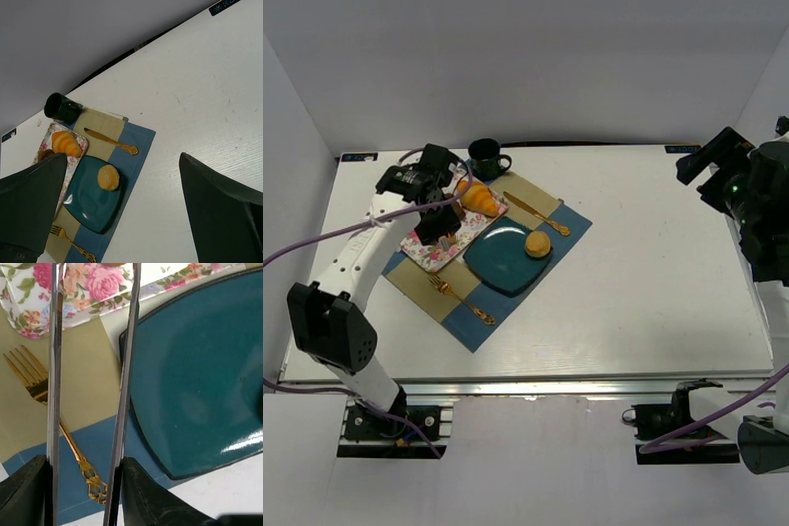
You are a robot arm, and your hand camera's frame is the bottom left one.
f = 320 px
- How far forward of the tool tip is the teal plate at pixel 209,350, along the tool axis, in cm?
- Still 16.6 cm.
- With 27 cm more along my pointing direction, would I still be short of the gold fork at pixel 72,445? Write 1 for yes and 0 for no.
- 0
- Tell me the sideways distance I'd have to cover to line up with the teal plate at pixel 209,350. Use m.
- 0.111 m right, approximately.
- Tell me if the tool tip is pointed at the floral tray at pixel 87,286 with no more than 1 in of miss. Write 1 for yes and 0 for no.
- 1
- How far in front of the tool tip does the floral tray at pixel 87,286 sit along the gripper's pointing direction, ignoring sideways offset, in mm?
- 194 mm from the fingertips.
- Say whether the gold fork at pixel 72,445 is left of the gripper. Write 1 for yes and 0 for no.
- 1
